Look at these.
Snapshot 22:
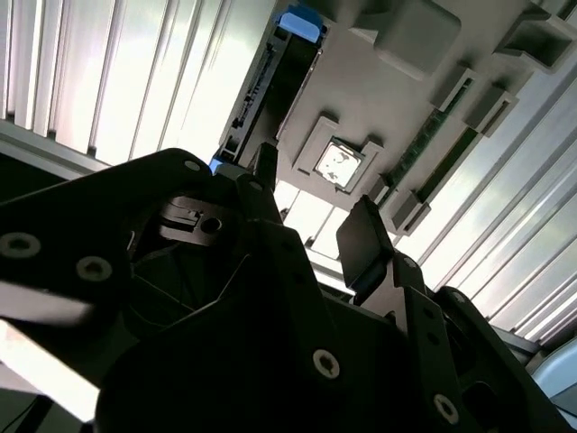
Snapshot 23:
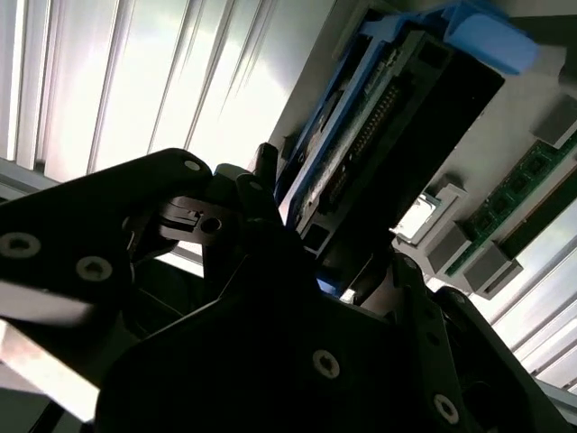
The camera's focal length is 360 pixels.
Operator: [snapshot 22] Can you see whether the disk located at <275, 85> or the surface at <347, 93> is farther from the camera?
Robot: The surface at <347, 93>
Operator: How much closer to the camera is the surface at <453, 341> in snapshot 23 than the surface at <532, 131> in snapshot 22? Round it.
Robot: 8 inches
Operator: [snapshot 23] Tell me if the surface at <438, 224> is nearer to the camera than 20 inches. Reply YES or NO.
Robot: YES
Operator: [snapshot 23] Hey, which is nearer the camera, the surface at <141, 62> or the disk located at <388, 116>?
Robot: The disk located at <388, 116>
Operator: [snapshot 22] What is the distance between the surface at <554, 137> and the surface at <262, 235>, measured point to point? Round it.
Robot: About 14 inches
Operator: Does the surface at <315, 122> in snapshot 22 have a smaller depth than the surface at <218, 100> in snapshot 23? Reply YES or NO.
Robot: NO
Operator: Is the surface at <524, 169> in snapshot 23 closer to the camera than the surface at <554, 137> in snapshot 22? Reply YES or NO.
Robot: YES
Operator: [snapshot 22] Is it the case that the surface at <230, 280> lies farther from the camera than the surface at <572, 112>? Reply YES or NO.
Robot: NO
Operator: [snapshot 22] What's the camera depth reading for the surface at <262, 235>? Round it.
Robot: About 4 inches
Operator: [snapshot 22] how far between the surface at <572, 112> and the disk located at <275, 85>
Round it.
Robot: About 12 inches
